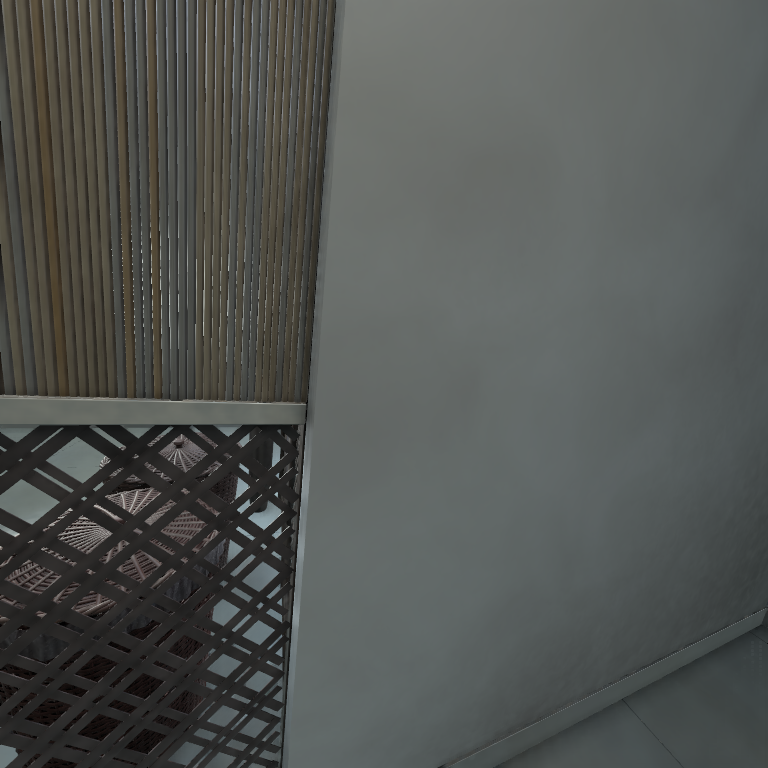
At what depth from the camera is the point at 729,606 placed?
1136 millimetres

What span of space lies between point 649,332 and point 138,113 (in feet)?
3.180

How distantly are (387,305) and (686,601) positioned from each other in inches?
57.95

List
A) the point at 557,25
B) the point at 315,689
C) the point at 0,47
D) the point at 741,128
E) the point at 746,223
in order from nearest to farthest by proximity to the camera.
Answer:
the point at 0,47 → the point at 557,25 → the point at 315,689 → the point at 741,128 → the point at 746,223

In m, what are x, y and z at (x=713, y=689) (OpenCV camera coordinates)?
(1.164, 1.079, 1.005)

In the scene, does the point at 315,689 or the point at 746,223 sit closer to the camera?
the point at 315,689

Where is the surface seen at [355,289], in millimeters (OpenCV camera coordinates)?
(-40, -133, 400)

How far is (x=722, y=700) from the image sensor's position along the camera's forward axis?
97.4 cm

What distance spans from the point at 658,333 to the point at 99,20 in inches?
41.42

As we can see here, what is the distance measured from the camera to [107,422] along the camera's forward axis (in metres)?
0.399

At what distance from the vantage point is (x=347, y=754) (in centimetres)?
57.4

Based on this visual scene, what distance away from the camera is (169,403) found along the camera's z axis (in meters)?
0.420

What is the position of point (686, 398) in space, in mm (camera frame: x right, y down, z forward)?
(785, 38, 738)

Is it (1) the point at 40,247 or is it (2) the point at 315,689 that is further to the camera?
(2) the point at 315,689

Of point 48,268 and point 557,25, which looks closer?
point 48,268

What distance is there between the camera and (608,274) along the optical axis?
22.00 inches

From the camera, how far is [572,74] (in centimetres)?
44.8

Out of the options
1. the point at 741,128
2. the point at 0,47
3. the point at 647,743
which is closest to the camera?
the point at 0,47

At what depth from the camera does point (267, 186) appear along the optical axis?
1.364 ft

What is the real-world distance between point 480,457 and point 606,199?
527 mm

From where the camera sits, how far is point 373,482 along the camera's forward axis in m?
0.471

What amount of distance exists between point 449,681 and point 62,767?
80.3 cm

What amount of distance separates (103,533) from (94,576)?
11.33 inches
